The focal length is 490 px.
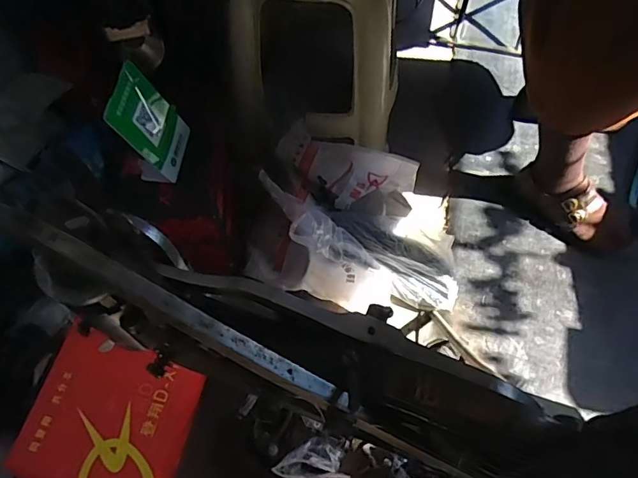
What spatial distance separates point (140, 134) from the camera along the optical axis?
66.4 centimetres

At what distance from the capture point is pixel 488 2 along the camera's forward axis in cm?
116.0

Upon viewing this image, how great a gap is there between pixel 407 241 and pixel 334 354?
0.604m

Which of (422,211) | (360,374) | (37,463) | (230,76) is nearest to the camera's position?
(360,374)

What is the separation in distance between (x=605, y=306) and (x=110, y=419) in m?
0.828

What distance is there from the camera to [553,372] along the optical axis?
815 millimetres

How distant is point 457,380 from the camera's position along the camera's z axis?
0.880 ft

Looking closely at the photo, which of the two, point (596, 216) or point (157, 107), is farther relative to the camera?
point (596, 216)

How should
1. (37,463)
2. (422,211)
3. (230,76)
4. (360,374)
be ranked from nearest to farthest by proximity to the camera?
1. (360,374)
2. (37,463)
3. (230,76)
4. (422,211)

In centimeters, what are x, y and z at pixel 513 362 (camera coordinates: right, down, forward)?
(32.9, 20.8, 83.0)

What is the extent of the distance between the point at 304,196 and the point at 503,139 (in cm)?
47.5

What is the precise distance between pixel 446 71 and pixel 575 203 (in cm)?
42.9

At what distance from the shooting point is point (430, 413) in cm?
25.6

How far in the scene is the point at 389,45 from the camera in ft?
2.651

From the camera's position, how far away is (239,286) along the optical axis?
0.931ft

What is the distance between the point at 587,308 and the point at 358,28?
62.3cm

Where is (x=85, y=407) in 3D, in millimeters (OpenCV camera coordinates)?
(-324, 234, 683)

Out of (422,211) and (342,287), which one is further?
(422,211)

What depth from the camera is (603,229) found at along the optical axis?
89.5 centimetres

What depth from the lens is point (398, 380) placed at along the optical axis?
265 mm

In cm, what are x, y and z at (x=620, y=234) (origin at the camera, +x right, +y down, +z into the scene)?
(54.5, -0.8, 89.0)

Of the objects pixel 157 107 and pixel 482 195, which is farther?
pixel 482 195

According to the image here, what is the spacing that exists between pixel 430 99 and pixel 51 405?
943 millimetres
